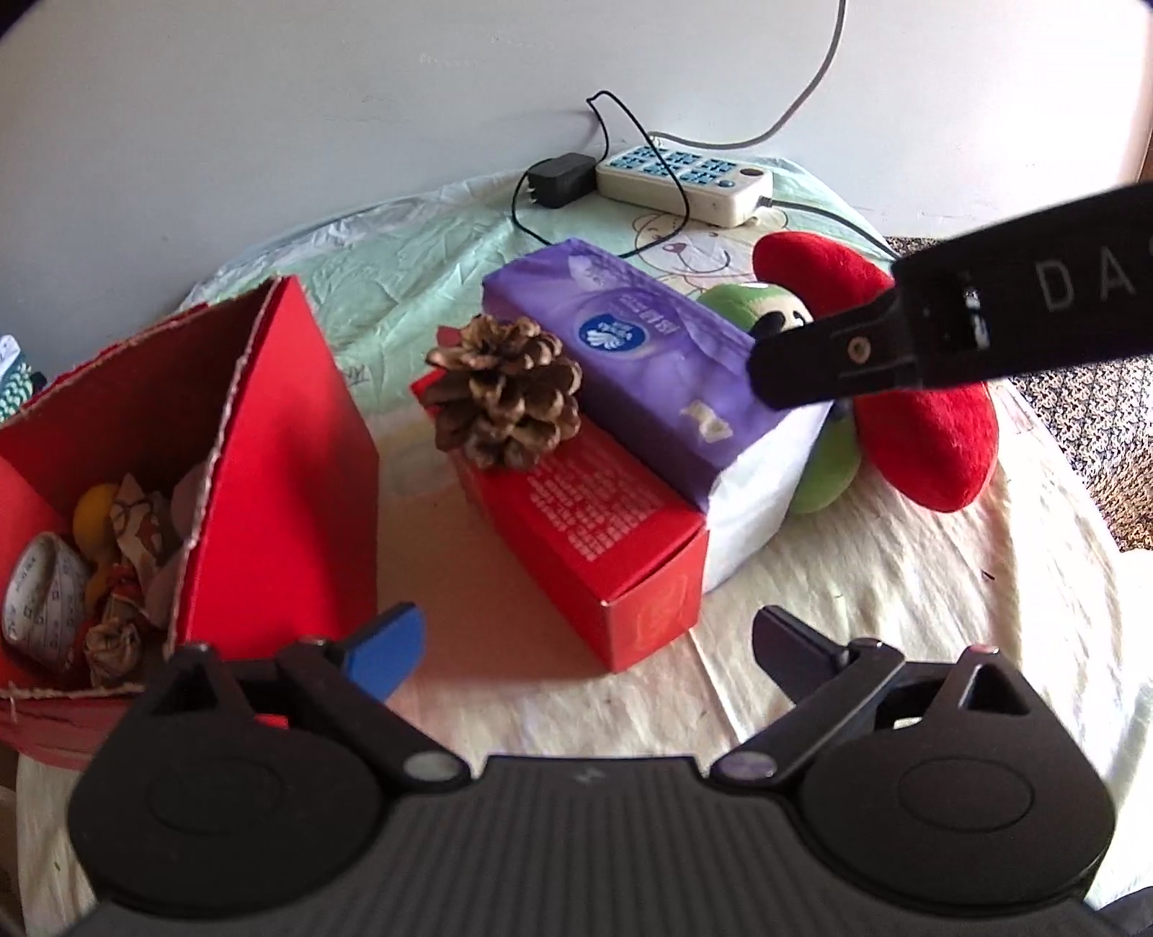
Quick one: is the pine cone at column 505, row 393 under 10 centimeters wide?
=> yes
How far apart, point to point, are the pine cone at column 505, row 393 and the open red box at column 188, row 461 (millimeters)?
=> 229
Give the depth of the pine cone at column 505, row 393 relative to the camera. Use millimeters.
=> 155
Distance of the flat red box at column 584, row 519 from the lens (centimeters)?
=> 16.5
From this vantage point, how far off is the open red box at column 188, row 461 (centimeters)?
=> 24.6
